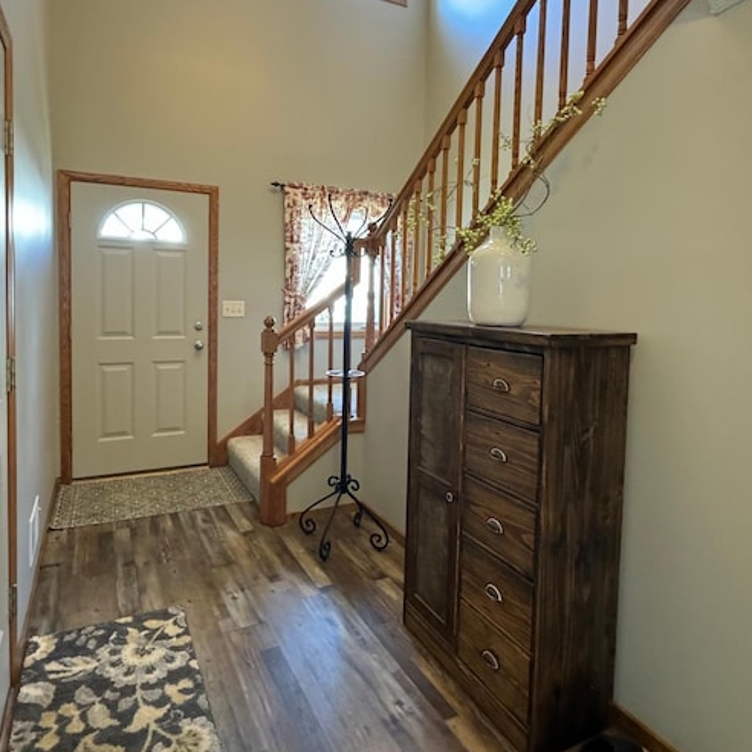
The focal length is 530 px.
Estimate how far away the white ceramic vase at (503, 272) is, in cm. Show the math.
Endpoints: (500, 229), (496, 326)
Physical size ≈ 32.5 cm
Apparent size = √((500 − 496)² + (326 − 229)²) = 97 px
Distance from the camera = focal length × physical size / apparent size = 530 × 32.5 / 97 = 177.6 cm
